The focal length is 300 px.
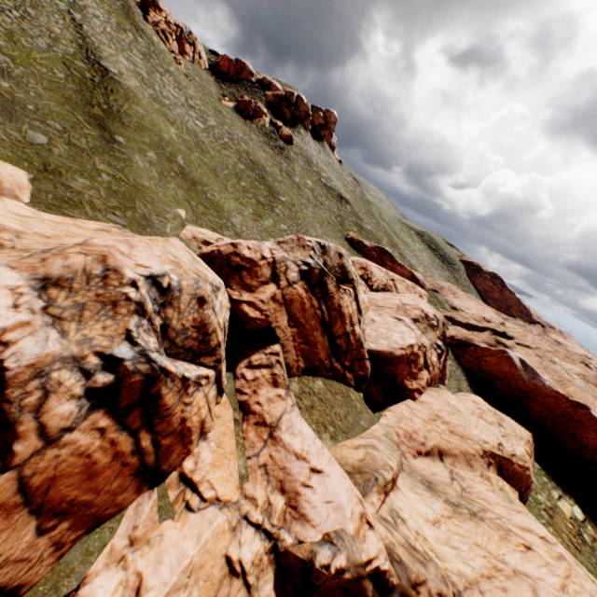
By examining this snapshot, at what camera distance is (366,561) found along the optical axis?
45.0 feet

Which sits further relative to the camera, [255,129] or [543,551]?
[255,129]

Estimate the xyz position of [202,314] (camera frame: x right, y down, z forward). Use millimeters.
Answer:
(-4745, 810, 14812)

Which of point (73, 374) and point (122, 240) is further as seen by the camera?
point (122, 240)

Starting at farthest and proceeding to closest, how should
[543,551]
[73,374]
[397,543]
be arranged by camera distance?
[543,551] → [397,543] → [73,374]

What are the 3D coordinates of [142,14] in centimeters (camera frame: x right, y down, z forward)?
(-2365, -4300, 4519)

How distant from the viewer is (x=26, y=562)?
8.96 m

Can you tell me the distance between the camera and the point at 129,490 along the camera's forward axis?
11.7 meters

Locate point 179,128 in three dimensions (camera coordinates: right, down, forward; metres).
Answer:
(-14.12, -20.21, 35.44)

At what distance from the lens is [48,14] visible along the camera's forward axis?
2947 centimetres

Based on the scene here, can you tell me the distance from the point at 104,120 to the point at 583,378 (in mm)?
80290

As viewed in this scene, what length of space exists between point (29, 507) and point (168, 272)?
8985 millimetres

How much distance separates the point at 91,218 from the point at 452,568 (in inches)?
1176

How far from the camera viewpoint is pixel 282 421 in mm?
17703

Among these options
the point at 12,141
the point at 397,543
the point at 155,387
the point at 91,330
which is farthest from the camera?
the point at 12,141

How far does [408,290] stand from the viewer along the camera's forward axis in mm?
44969

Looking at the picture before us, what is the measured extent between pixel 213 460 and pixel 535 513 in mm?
32420

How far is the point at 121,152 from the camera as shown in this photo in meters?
25.7

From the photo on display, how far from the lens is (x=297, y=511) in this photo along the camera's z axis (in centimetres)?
1455

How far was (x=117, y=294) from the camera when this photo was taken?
11297 millimetres

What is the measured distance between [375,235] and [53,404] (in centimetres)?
5686

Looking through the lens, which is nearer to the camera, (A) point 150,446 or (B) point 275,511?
(A) point 150,446

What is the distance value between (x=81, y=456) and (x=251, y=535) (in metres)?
8.15
